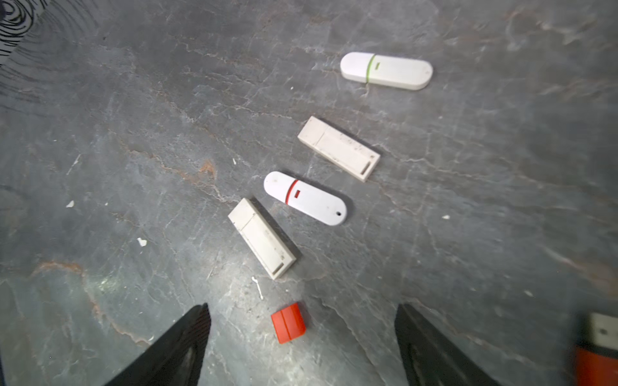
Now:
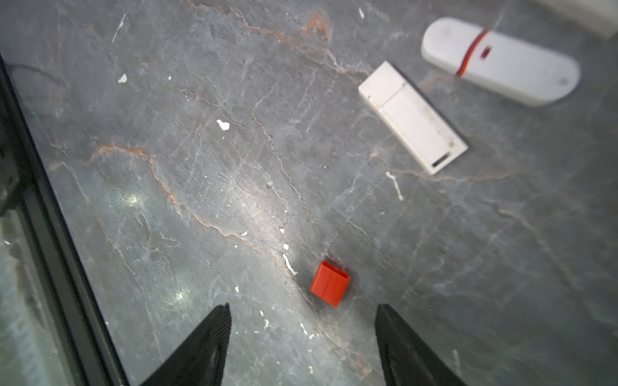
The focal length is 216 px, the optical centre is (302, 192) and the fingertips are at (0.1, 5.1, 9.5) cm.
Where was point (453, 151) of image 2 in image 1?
[284, 262]
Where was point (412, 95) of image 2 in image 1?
[259, 221]
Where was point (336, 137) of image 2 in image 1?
[219, 250]
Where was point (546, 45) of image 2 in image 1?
[332, 187]
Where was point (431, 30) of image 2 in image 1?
[267, 179]
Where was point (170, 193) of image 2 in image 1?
[95, 304]
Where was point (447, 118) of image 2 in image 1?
[286, 235]
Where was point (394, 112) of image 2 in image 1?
[248, 234]
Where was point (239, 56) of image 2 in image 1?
[157, 188]
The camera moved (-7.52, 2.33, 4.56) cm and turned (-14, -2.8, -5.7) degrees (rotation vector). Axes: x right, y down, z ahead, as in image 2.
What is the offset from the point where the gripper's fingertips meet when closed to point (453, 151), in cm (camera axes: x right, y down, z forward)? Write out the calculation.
In image 1: (284, 262)
Lens distortion: small
Corrected for the turn = (284, 262) rotated by (14, 2.8, 5.7) degrees = (291, 205)
Shift in x = 291 - 453 = -162 px
Pixels from centre = 291 - 302 = -11 px
Depth = (focal length * move right - pixels from centre * move ahead) / shift = (216 * (-7.52) - (-11) * 4.56) / (-162) = (-1624.32 - (-50.16)) / (-162) = -1574.16 / (-162) = 9.7 cm
Right of the camera = (x - centre x) * depth / focal length = (453 - 302) * 9.7 / 216 = 6.8 cm
Down from the camera = (y - centre y) * depth / focal length = (151 - 192) * 9.7 / 216 = -1.8 cm
From the fingertips = (right, down, depth) - fingertips = (6.8, -1.8, 9.7) - (0.1, 5.1, 9.5) = (6.7, -6.9, 0.2) cm
Between the fingers? no
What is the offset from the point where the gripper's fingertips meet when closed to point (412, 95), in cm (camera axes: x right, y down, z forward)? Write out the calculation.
In image 1: (259, 221)
Lens distortion: small
Corrected for the turn = (259, 221) rotated by (14, 2.8, 5.7) degrees = (270, 164)
Shift in x = 270 - 412 = -142 px
Pixels from centre = 270 - 302 = -32 px
Depth = (focal length * move right - pixels from centre * move ahead) / shift = (216 * (-7.52) - (-32) * 4.56) / (-142) = (-1624.32 - (-145.92)) / (-142) = -1478.4 / (-142) = 10.4 cm
Right of the camera: about 5.3 cm
Down from the camera: about -4.4 cm
From the fingertips = (right, down, depth) - fingertips = (5.3, -4.4, 10.4) - (0.1, 5.1, 9.5) = (5.2, -9.5, 0.9) cm
Between the fingers? no
